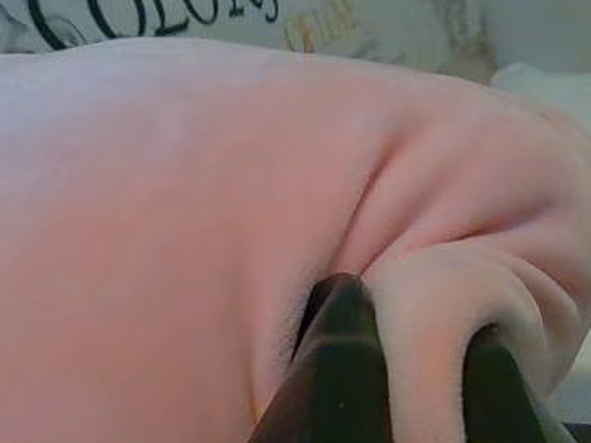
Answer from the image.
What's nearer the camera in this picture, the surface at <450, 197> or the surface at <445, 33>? the surface at <450, 197>
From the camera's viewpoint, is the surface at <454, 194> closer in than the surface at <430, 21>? yes
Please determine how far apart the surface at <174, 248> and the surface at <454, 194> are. ~5.1 centimetres
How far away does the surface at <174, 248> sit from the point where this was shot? ~10.9 centimetres
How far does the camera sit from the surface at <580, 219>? ~13.9 centimetres
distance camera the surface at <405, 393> ~6.4 centimetres
